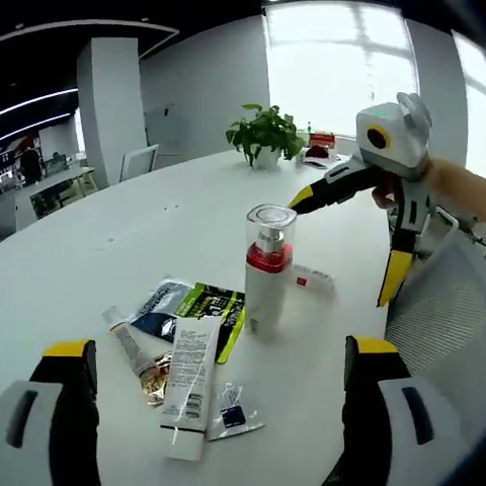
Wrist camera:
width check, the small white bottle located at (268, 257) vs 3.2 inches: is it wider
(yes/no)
no
